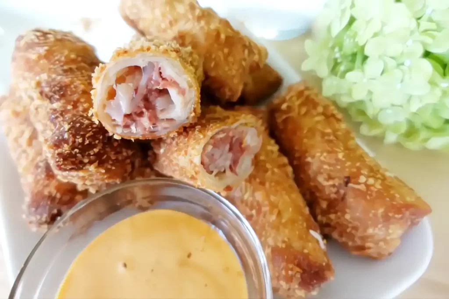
Operator: If I'm looking through this camera, how far away is the sliced egg roll half at (210, 150)? Roughly is fine.
Robot: ~23 cm
Operator: Based on this photo, what's the distance between the sliced egg roll half at (210, 150) and the glass dipping bowl at (124, 207)? Roughly is fine.
Robot: ~5 cm
Operator: Depth reading at the reuben egg roll at (283, 223)? Roughly is fine.
Robot: ~24 cm
